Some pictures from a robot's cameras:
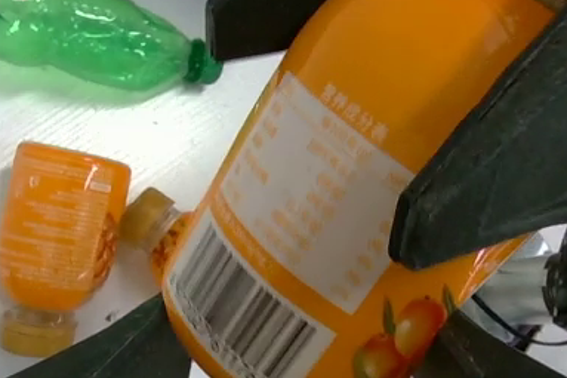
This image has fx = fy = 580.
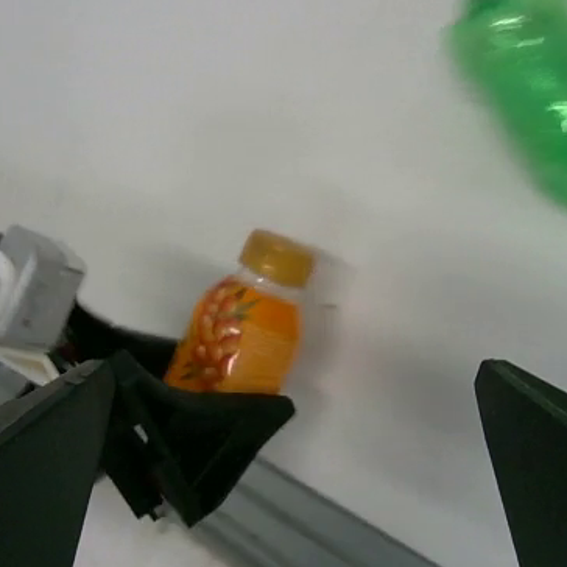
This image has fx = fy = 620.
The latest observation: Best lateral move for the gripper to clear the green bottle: left.
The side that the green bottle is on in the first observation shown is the left.
